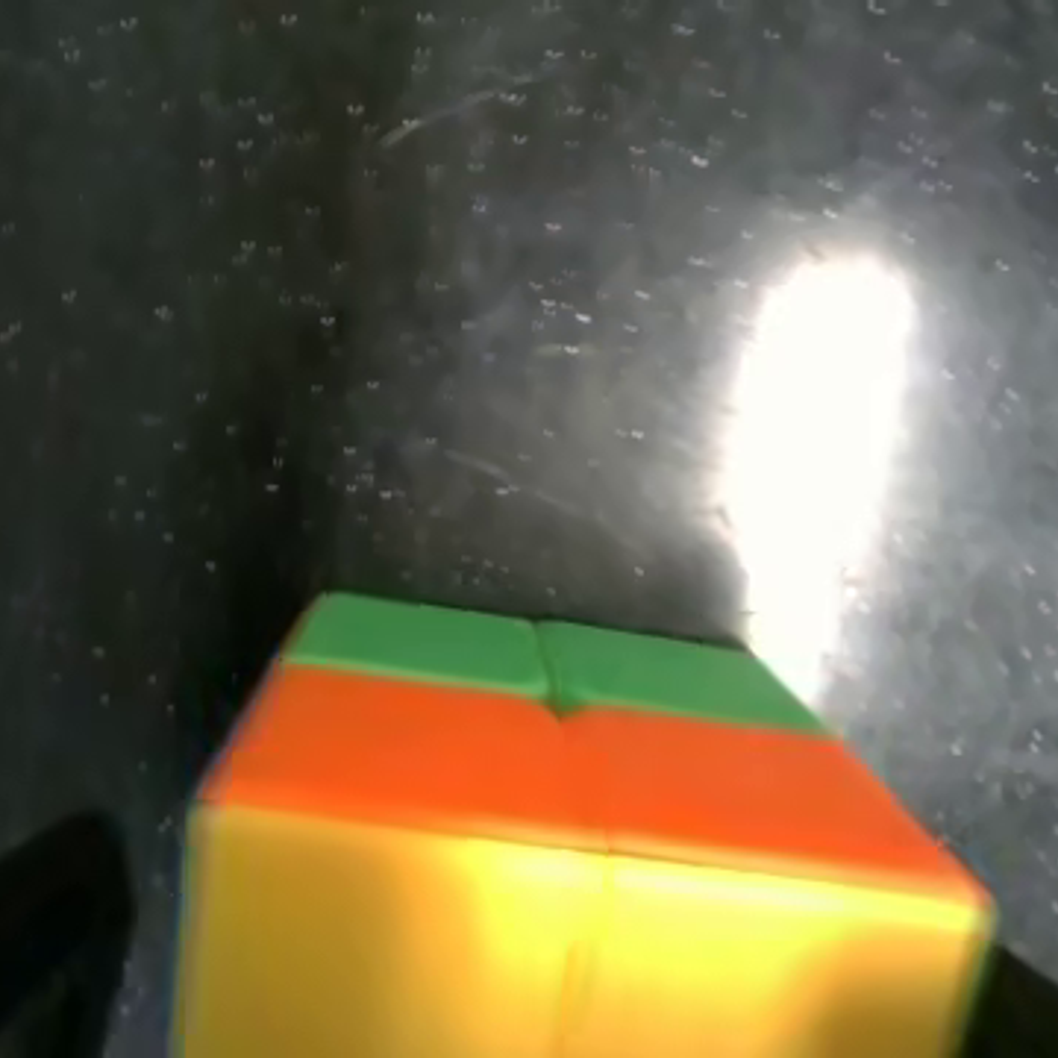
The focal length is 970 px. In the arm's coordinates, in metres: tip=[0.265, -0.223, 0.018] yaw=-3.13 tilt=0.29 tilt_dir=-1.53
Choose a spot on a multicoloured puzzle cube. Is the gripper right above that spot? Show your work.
Multicoloured puzzle cube: pixel (562, 839)
Where the gripper would land: (465, 833)
Gap right in the image: about 0.007 m
Gap up in the image: about 0.016 m
Image right, in the arm's axes = (cos(yaw), sin(yaw)) = (cos(-3.13), sin(-3.13)) = (-1.000, -0.012)
Image up, in the arm's axes = (-sin(yaw), cos(yaw)) = (0.012, -1.000)
Move = gap right * image right + gap up * image up = 0.007 * (-1.000, -0.012) + 0.016 * (0.012, -1.000) = (-0.007, -0.016) m
New position = tip + move = (0.265, -0.223) + (-0.007, -0.016) = (0.258, -0.239) m
Length of the move = sqrt((-0.007)^2 + (-0.016)^2) = 0.017 m
Lined up (within 0.02 m)? 0.017 < 0.02, so yes
